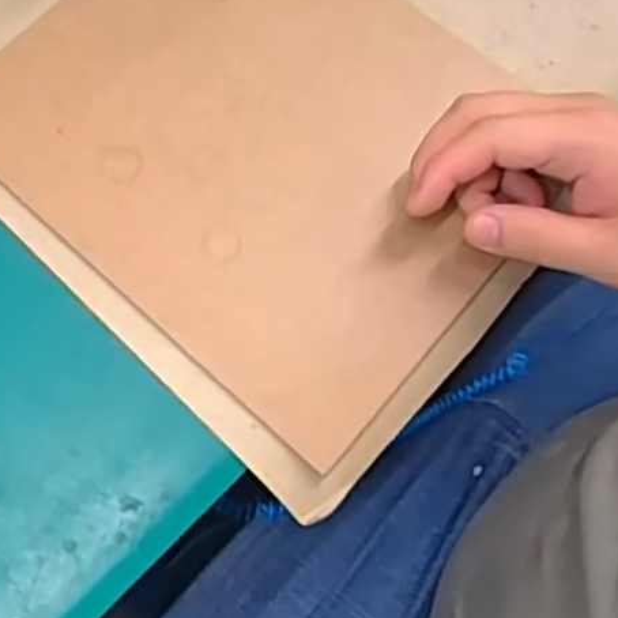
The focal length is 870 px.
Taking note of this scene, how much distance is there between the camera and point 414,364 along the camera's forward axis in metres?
0.41

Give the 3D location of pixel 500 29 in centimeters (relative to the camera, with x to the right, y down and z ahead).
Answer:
(10.3, -15.2, 47.8)

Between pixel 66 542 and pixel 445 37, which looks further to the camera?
pixel 445 37

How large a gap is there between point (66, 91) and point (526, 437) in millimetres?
339

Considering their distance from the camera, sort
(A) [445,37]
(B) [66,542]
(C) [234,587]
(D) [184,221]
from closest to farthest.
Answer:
(B) [66,542]
(D) [184,221]
(A) [445,37]
(C) [234,587]

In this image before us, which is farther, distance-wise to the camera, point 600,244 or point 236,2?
point 236,2

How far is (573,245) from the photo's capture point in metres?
0.39

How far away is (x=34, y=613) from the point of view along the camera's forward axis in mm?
364

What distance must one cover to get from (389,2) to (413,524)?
29.9 cm

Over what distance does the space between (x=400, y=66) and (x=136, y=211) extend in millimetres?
165

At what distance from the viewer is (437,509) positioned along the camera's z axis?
0.55 m

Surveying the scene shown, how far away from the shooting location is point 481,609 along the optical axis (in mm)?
440

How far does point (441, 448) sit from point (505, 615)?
5.98 inches

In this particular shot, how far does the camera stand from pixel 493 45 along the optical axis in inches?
18.79

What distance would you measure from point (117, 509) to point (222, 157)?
17.4 cm

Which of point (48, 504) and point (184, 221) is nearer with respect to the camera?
point (48, 504)

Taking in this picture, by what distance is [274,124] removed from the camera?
0.44 m

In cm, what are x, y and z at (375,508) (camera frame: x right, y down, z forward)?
(3.7, 11.6, 55.0)

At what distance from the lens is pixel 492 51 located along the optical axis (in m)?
0.48

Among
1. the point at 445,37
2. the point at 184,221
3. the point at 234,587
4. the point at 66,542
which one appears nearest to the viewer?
the point at 66,542

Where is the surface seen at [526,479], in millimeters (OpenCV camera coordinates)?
(111, 87, 497)

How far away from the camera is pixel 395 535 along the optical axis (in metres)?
0.54

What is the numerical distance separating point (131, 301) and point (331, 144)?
0.428ft
